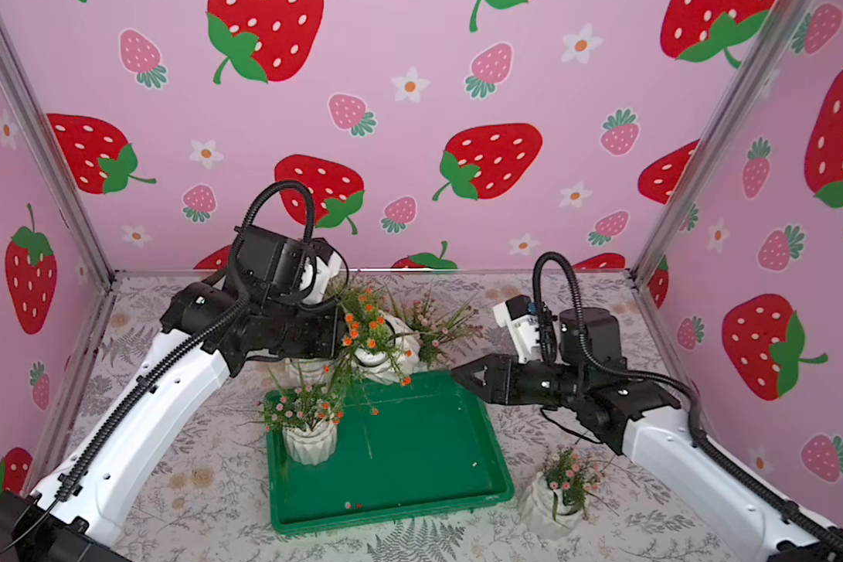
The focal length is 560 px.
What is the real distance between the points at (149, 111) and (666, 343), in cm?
110.5
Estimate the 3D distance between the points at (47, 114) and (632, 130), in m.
1.037
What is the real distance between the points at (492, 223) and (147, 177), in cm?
70.2
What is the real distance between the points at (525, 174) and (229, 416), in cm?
72.2
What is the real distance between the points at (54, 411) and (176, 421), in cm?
71.5
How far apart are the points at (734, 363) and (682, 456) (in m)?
0.579
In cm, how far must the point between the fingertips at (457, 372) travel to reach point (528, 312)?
13.4
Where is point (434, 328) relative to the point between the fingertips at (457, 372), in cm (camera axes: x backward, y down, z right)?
-14.1, -6.5, -1.1
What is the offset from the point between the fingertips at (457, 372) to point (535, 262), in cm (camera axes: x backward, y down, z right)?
12.0, -14.6, 7.2
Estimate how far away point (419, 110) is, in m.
0.987
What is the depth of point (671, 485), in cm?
55.0
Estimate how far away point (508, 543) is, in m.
0.873
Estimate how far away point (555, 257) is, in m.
0.661
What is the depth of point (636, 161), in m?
1.067
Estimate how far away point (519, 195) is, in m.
1.121
